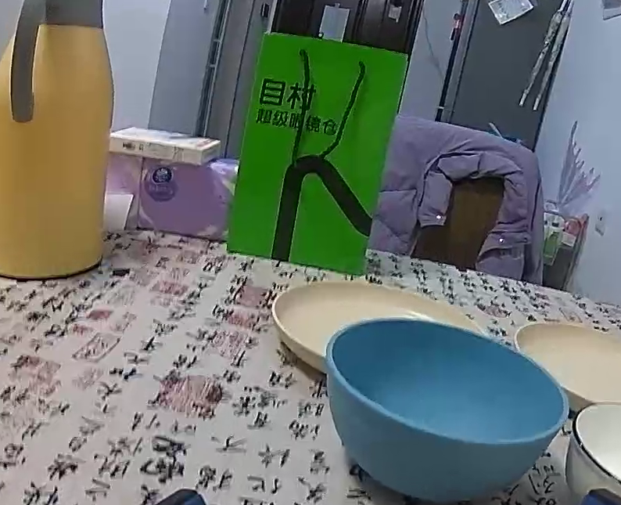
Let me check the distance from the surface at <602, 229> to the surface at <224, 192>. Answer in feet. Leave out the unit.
5.6

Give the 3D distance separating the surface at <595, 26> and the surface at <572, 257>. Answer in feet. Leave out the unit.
4.0

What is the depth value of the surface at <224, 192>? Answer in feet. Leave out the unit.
2.5

